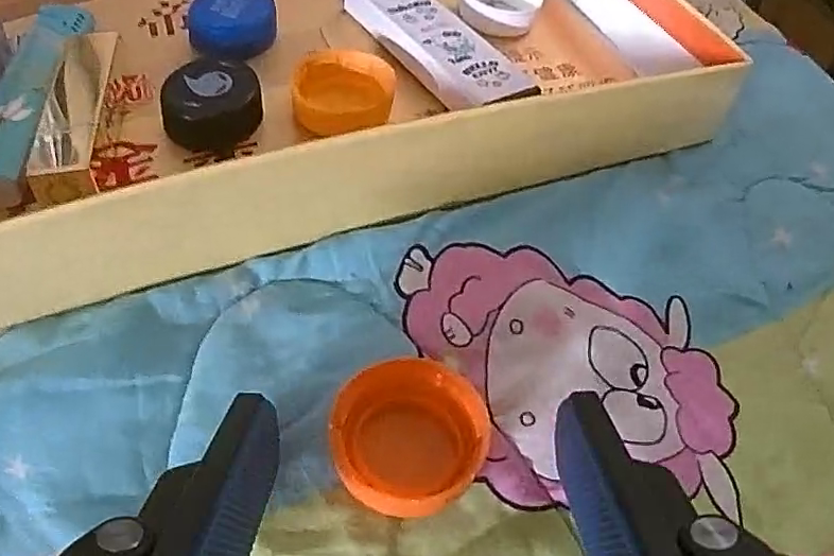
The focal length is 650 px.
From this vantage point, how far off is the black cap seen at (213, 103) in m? ~0.169 meters.
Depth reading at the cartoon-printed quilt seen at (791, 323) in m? ~0.158 meters.
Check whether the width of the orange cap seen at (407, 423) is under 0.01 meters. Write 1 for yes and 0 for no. 0
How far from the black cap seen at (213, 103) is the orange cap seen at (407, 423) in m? ~0.100 meters.
